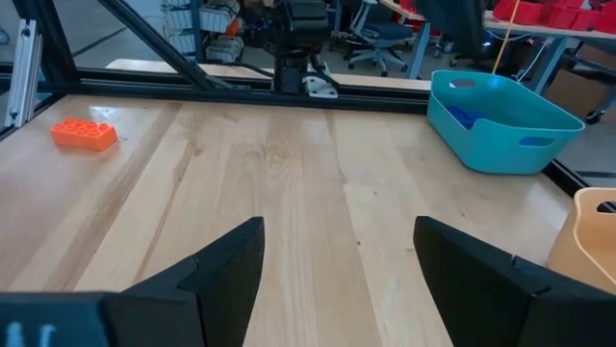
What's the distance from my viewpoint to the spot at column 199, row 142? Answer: 41.3 centimetres
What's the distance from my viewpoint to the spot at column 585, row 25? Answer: 205.7 centimetres
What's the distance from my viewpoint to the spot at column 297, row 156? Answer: 40.8 centimetres
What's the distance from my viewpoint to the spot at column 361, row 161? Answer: 41.2 centimetres
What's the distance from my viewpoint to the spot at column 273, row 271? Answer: 26.5 centimetres
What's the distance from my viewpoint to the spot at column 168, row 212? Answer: 30.7 centimetres
